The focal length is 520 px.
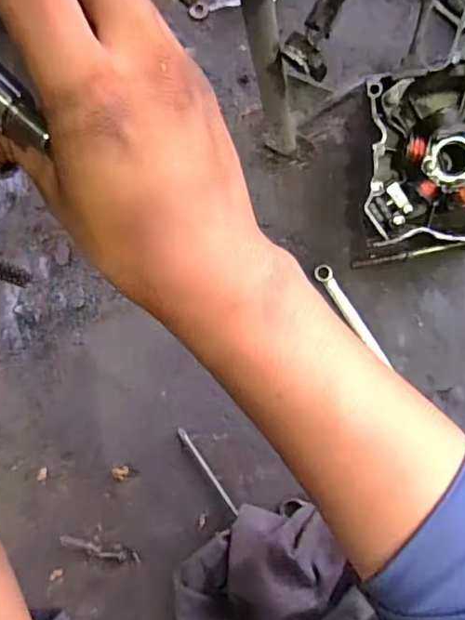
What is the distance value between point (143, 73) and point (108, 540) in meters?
0.419

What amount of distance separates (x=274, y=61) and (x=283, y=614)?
409 millimetres

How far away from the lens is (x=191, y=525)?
1.515 feet

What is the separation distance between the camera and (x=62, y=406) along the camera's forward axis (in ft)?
1.596

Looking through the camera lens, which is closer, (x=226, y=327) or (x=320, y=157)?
(x=226, y=327)

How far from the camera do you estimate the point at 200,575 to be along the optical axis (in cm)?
41.2

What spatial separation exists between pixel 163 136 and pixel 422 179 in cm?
30.3

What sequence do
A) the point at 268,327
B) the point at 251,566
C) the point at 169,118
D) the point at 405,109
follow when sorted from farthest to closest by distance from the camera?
1. the point at 405,109
2. the point at 251,566
3. the point at 268,327
4. the point at 169,118

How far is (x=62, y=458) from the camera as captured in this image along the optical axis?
0.485 meters

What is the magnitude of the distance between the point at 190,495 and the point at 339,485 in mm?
287

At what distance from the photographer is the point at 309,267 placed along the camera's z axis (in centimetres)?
46.0

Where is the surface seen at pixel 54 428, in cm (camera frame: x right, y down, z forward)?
(-15.8, 10.6, 48.6)

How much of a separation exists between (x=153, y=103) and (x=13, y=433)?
0.405 metres

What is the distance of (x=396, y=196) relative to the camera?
45.0 cm

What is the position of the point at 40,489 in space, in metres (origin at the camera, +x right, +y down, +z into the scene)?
(-0.169, 0.159, 0.484)

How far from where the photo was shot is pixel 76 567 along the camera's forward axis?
0.475 m

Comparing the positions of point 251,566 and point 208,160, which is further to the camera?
point 251,566

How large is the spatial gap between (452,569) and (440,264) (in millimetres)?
309

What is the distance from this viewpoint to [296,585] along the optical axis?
38.2cm

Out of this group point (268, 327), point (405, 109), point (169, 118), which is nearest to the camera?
point (169, 118)

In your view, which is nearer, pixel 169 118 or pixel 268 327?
pixel 169 118

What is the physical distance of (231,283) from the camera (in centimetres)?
19.7

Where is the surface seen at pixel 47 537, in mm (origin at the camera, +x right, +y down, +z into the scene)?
(-161, 200, 480)
